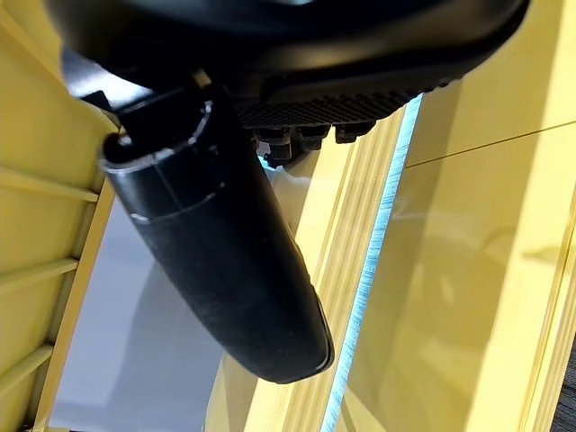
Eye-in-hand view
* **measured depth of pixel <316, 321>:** 8.1 cm
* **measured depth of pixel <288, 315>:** 7.1 cm
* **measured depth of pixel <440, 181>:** 62.5 cm
